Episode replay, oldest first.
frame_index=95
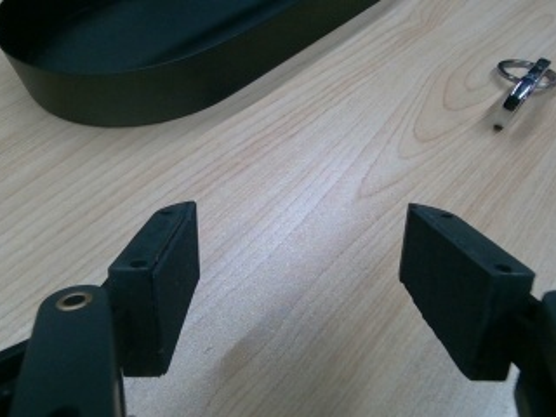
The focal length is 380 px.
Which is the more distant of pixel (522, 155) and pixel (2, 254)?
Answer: pixel (522, 155)
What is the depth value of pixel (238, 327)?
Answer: approx. 0.126 meters
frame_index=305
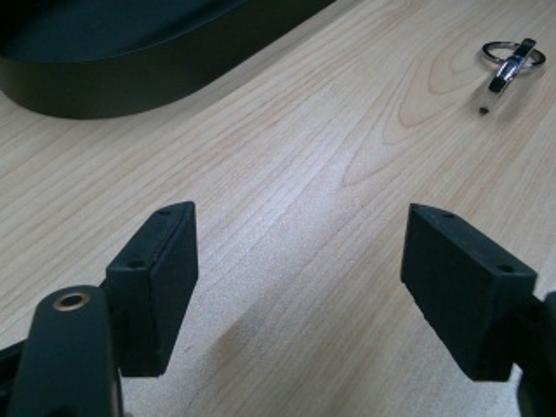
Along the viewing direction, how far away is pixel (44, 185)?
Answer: approx. 0.156 meters
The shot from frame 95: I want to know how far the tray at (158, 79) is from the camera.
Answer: approx. 0.173 meters
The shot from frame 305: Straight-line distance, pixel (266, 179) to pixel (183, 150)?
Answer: approx. 0.042 meters
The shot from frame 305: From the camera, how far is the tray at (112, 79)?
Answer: approx. 0.164 meters
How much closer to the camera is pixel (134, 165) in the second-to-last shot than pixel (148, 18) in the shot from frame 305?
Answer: 0.060 meters
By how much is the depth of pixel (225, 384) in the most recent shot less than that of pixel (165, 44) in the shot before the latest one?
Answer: 0.123 meters
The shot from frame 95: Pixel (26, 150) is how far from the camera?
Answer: approx. 0.179 meters
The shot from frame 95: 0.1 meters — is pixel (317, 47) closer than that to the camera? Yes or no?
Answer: no
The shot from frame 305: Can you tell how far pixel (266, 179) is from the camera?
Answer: approx. 0.156 meters
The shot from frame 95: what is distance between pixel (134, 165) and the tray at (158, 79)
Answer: approx. 0.042 meters
